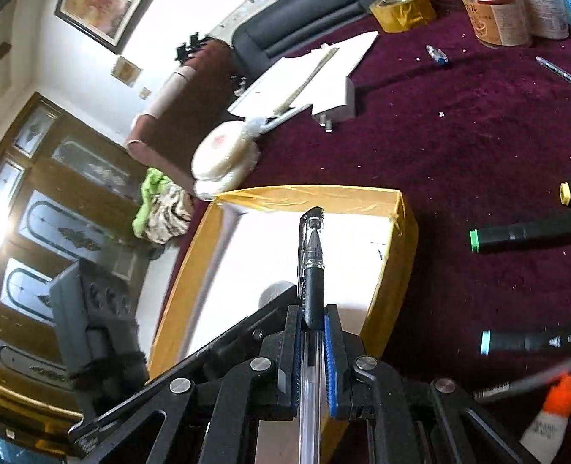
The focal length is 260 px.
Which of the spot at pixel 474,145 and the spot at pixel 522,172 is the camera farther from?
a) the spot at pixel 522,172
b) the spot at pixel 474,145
b)
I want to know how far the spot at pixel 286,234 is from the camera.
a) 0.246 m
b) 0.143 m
a)
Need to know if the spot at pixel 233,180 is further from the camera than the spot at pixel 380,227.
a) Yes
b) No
a)
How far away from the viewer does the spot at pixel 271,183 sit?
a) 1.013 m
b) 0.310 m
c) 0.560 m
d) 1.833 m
b)
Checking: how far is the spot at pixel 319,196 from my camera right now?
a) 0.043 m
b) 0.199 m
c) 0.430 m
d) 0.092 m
b)
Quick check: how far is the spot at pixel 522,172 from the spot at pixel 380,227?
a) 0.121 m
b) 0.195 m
a)
